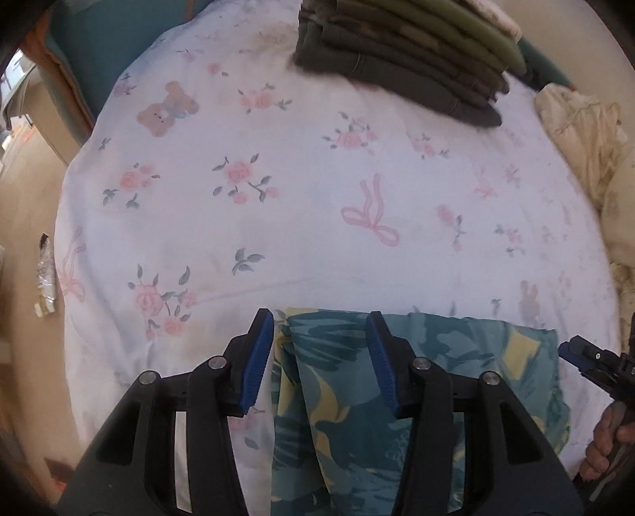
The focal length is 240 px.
Operator: Estimate depth: pixel <291, 337>. Report lengths in centimeters. Format: JSON
Robot: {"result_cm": 13.9}
Operator: I want to know how far the floral bedsheet near <317, 198> is from the camera. Report lengths in centimeters. Format: JSON
Robot: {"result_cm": 18.6}
Operator: Give me the depth of pixel <233, 202>. Report lengths in centimeters. Format: JSON
Robot: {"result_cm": 17.2}
Operator: From pixel <165, 361>, how far is the floral bedsheet near <317, 198>? Report lengths in centimeters. Format: JSON
Robot: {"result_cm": 16.2}
Operator: Please give distance of pixel <291, 337> from pixel <233, 202>. Report lengths in centimeters. Format: JSON
Robot: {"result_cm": 10.5}
Operator: What's the distance from my viewpoint to pixel <165, 361>? Report lengths in centimeters. Format: JSON
Robot: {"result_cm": 12.6}
Operator: I'm trying to figure out if pixel <465, 128> or pixel <219, 124> is closer to the camera. Which? Format: JSON
Robot: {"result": "pixel <219, 124>"}
Operator: Tell me the distance from the camera to pixel <199, 74>. Report lengths in centimeters. Format: JSON
Robot: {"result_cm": 19.5}
